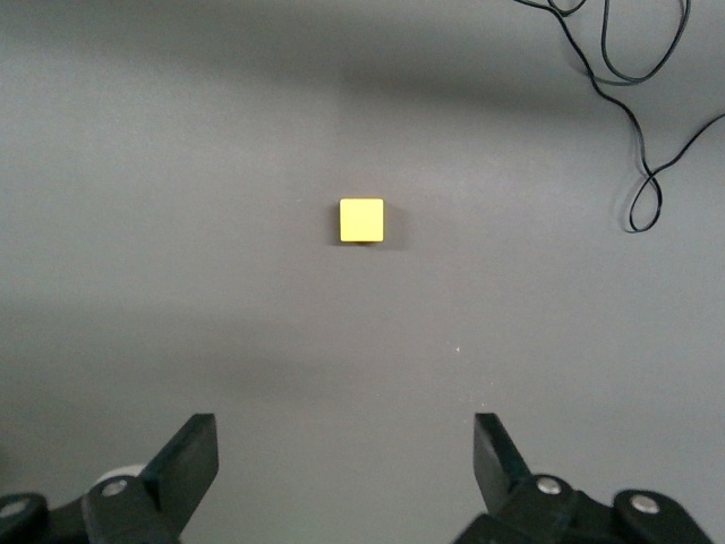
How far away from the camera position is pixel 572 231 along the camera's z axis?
56.7cm

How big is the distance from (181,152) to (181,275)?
0.524ft

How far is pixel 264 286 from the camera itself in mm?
581

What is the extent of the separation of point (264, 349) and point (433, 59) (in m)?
0.432

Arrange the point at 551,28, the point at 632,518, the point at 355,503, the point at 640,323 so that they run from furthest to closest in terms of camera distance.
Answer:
the point at 355,503, the point at 640,323, the point at 551,28, the point at 632,518

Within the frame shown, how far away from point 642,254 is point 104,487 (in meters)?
0.636

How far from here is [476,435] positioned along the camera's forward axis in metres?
0.146

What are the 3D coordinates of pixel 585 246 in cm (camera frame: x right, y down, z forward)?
(28.7, -3.6, 56.9)

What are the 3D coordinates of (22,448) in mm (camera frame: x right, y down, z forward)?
(-487, 247, 616)

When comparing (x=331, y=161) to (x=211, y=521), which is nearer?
(x=331, y=161)

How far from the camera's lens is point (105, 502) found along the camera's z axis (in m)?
0.100

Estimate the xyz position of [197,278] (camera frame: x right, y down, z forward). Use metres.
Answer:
(-0.223, 0.006, 0.580)

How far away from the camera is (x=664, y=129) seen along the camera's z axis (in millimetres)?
548

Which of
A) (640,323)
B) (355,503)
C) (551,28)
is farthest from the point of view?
(355,503)

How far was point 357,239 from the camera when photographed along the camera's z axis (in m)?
0.523

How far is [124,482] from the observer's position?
0.355 feet

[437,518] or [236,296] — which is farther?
[437,518]

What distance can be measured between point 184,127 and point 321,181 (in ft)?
0.612

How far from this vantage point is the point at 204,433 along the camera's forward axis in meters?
0.140

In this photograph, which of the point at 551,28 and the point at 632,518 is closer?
the point at 632,518

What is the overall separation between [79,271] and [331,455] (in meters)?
0.423

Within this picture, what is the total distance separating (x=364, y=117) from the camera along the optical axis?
549 mm

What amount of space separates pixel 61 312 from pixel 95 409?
0.144 meters
